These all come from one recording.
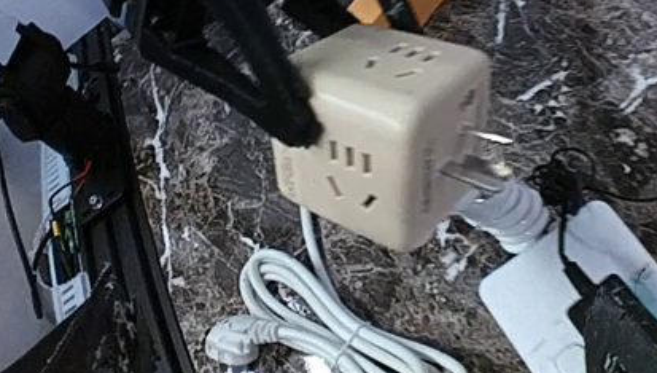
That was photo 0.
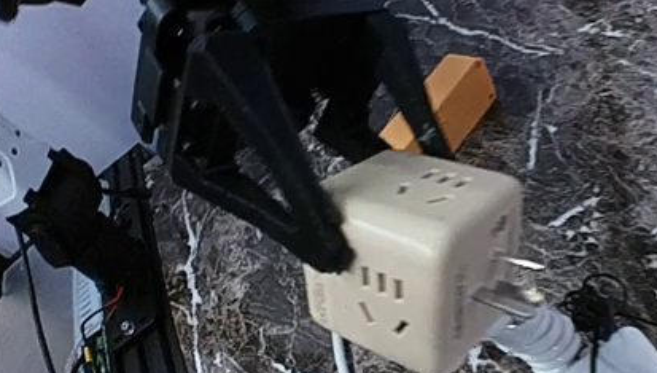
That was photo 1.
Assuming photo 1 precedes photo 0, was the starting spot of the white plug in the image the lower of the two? Yes.
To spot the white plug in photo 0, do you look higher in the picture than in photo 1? Yes.
